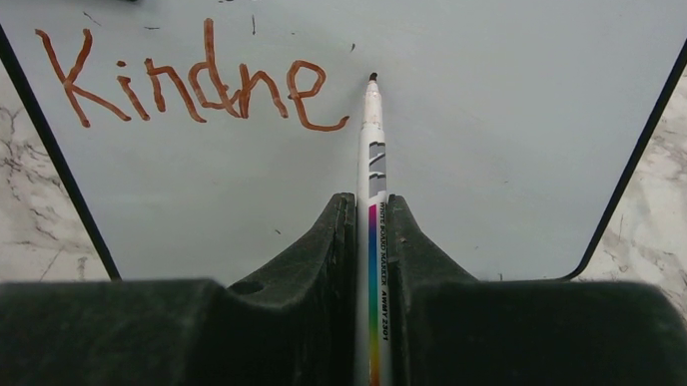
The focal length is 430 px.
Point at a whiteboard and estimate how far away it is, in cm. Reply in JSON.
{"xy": [525, 49], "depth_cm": 19.0}
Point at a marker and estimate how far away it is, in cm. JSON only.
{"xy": [372, 368], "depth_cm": 9.9}
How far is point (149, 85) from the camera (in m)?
0.18
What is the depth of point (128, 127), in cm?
19.5
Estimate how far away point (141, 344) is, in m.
0.03
